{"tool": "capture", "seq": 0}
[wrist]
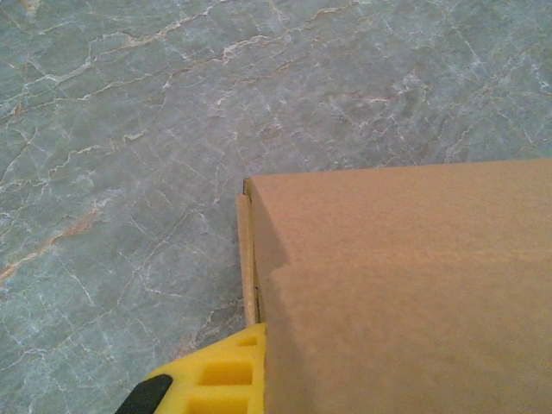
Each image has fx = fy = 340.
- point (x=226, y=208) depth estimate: 22 centimetres.
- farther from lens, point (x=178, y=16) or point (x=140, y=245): Point (x=178, y=16).
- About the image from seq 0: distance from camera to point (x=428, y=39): 28 centimetres.
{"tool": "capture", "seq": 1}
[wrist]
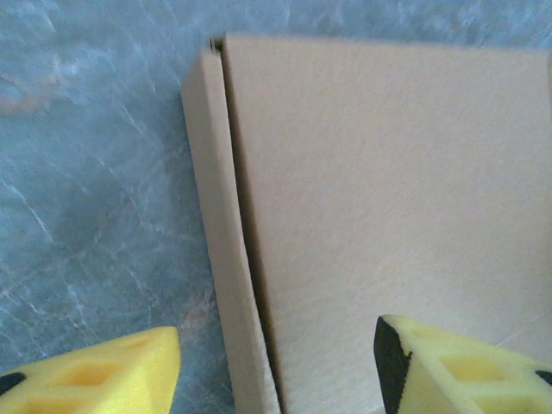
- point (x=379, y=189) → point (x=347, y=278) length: 3 centimetres.
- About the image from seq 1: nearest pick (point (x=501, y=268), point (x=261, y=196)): Point (x=261, y=196).
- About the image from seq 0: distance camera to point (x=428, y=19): 28 centimetres.
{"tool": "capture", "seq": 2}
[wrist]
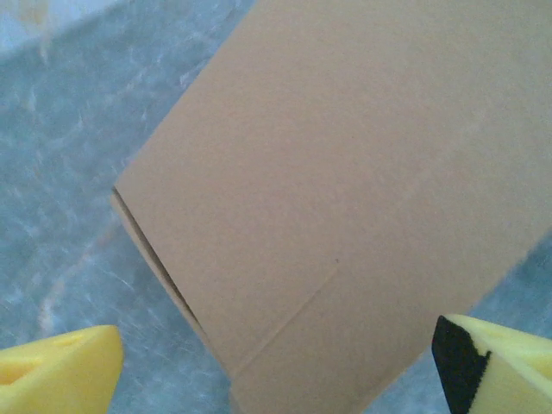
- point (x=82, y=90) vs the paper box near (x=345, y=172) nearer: The paper box near (x=345, y=172).
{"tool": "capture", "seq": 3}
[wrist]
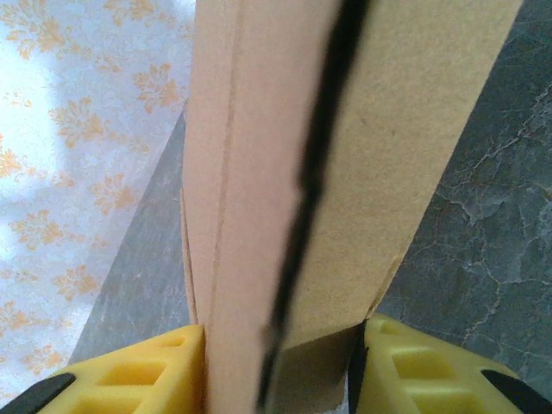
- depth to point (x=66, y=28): 33 centimetres.
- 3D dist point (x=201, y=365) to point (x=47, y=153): 39 centimetres.
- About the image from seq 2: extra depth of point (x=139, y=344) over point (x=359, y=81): 6 centimetres.
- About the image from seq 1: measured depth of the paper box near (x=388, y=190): 13 centimetres.
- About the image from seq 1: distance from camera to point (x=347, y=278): 12 centimetres.
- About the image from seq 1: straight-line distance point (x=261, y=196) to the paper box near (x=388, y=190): 5 centimetres.
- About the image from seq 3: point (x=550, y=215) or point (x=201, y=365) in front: Point (x=201, y=365).
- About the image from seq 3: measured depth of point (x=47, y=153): 37 centimetres.
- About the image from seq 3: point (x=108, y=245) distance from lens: 46 centimetres.
